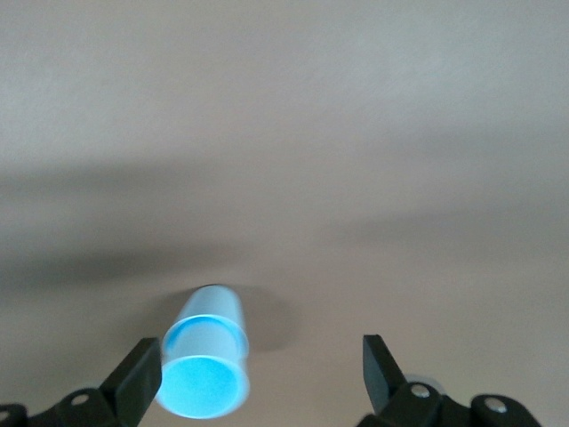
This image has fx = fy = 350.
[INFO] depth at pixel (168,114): 34.9 centimeters
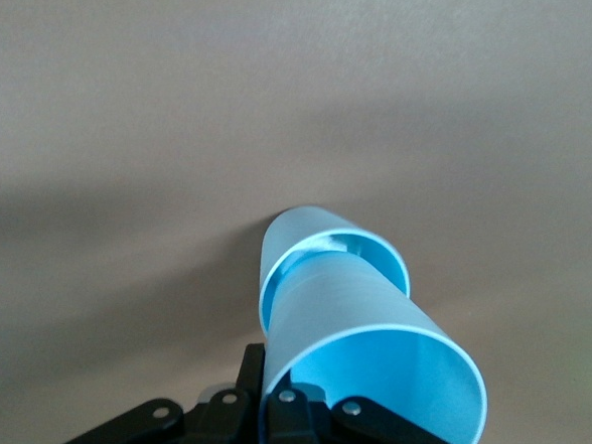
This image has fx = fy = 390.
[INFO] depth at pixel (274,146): 24.1 centimeters
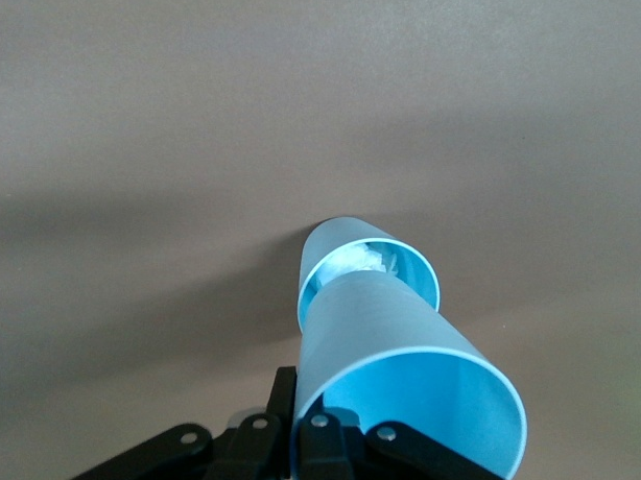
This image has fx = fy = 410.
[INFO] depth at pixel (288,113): 25.0 centimeters
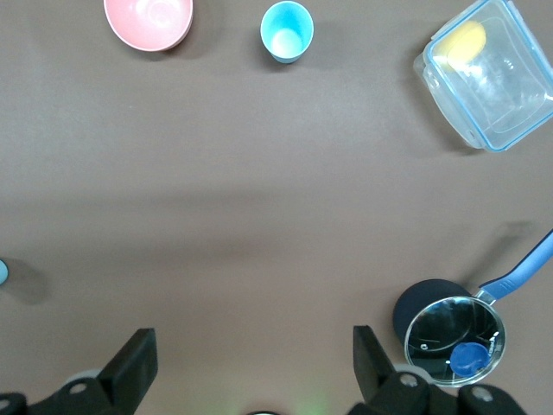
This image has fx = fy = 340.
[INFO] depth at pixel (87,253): 63.3 centimeters
